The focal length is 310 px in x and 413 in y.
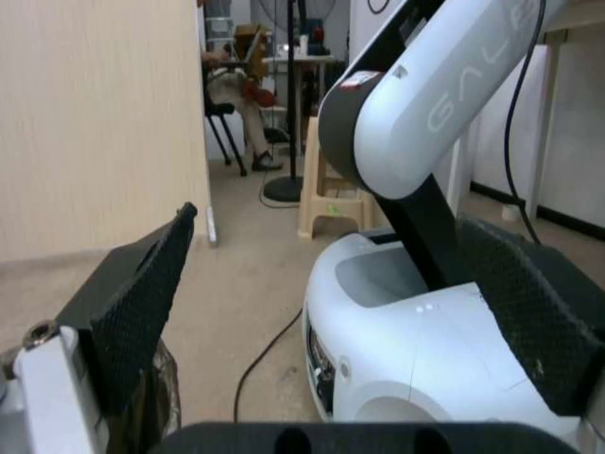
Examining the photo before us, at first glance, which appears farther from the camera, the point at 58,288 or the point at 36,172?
the point at 36,172

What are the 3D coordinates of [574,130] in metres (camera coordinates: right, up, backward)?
(1.205, 0.324, -1.346)

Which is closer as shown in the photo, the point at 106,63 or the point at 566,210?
the point at 106,63

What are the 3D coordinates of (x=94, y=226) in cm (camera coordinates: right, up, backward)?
(-87.9, 0.4, -127.6)

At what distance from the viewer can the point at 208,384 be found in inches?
28.80

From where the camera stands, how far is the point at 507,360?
16.35 inches

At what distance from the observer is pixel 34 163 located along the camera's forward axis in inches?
45.82

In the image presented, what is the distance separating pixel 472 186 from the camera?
1882mm

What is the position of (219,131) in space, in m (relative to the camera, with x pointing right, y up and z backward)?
(-0.702, 0.605, -2.561)

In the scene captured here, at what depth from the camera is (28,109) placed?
112.3 centimetres

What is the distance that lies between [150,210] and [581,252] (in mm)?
1787

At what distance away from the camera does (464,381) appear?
40.5 centimetres

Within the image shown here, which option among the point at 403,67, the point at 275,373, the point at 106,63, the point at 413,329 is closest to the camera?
the point at 403,67

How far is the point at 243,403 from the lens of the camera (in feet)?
2.241

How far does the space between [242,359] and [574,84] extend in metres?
1.627

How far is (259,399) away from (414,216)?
1.477 ft

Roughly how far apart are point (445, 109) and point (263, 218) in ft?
4.177

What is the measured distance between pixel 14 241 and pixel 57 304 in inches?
17.06

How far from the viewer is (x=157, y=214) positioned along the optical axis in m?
1.341

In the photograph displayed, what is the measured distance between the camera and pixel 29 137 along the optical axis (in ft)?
3.748

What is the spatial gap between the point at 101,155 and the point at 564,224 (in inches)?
81.01

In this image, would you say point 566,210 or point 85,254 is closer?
point 85,254

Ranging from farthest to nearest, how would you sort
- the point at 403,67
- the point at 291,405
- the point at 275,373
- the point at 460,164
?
1. the point at 460,164
2. the point at 275,373
3. the point at 291,405
4. the point at 403,67
